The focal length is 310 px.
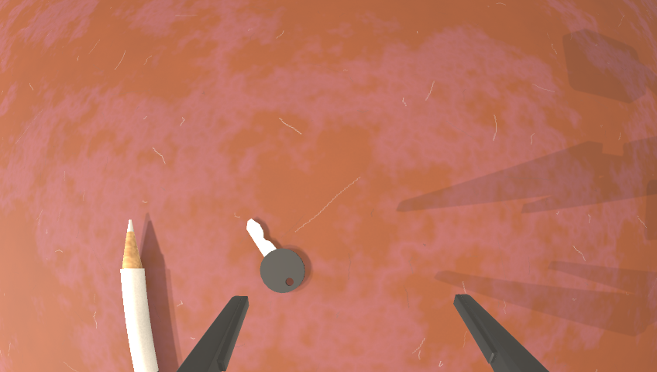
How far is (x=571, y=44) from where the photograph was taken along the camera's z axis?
186 mm

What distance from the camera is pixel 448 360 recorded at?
137 millimetres

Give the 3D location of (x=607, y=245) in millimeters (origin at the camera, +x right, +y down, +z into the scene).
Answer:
(183, 39, 147)

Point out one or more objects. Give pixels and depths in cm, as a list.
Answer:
- key (276,262): 14.9 cm
- marker (137,307): 13.4 cm

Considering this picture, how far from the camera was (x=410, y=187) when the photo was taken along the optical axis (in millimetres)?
159

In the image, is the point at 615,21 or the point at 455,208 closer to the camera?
the point at 455,208

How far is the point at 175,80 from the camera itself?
0.179 m

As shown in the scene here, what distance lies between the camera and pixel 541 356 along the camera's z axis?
0.439 feet

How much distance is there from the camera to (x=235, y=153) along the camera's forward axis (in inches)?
6.51

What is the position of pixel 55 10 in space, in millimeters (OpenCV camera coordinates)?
(-299, -192, 213)

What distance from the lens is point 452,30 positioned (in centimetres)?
18.5

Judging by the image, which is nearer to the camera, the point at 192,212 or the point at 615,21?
the point at 192,212

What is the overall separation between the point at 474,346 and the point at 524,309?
36 millimetres

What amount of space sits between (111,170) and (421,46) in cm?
21.2

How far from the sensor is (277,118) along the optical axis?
6.69 inches

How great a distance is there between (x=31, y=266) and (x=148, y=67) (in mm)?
169

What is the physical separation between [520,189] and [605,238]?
0.080m
